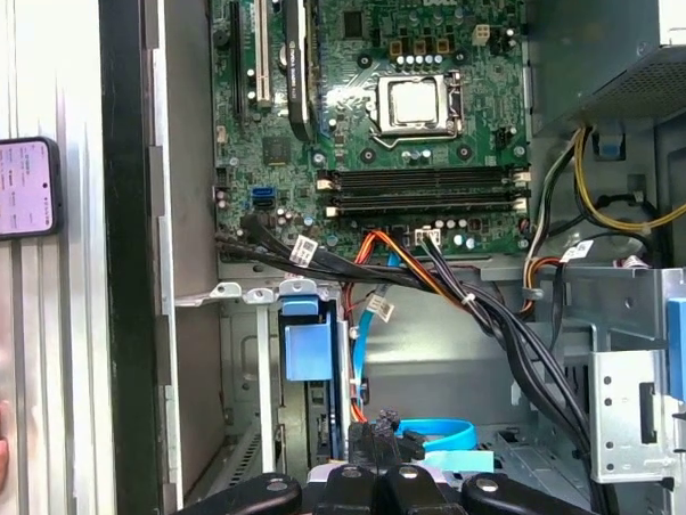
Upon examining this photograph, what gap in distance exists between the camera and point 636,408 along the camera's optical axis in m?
0.20

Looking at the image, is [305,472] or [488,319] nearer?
[305,472]

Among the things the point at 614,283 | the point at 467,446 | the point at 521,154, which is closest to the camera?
the point at 467,446

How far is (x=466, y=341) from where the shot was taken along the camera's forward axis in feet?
1.21

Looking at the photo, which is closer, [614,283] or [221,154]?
[614,283]

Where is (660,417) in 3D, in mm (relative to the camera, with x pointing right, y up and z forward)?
(147, -74, 205)

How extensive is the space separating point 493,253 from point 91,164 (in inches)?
13.34

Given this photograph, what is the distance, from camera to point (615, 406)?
0.20 m

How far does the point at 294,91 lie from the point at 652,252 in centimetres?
25.4

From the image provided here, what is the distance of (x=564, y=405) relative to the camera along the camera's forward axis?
25.2 cm

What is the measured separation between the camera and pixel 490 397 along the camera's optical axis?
0.37m

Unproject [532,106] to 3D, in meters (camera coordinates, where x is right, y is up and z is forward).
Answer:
(0.153, 0.121, 0.362)

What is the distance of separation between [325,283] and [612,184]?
0.25 metres

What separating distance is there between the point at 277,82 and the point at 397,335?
223mm

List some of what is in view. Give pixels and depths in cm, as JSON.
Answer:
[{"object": "motherboard", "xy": [378, 101], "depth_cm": 35.3}, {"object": "phone", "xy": [17, 188], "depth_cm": 36.0}]

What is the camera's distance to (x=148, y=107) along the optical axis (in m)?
0.20

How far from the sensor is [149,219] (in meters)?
0.20

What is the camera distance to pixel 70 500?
1.209 ft
